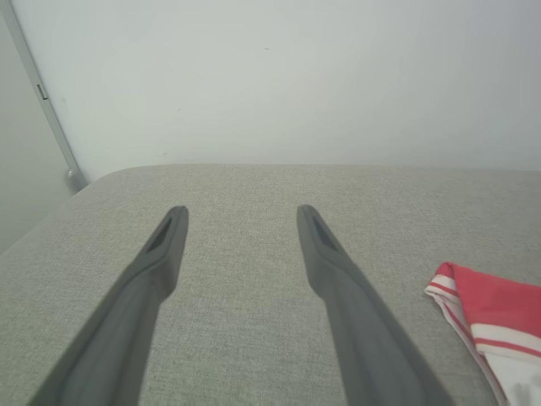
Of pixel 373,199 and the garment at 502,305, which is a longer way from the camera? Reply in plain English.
Out of pixel 373,199 and the garment at 502,305, the one further from the camera is pixel 373,199.
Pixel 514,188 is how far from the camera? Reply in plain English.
The camera is separated from pixel 514,188 by 36.0 centimeters.
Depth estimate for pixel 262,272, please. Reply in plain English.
The camera sees pixel 262,272 at a depth of 25.2 centimeters.
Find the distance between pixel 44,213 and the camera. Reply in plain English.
Pixel 44,213 sits 65.8 centimeters from the camera.
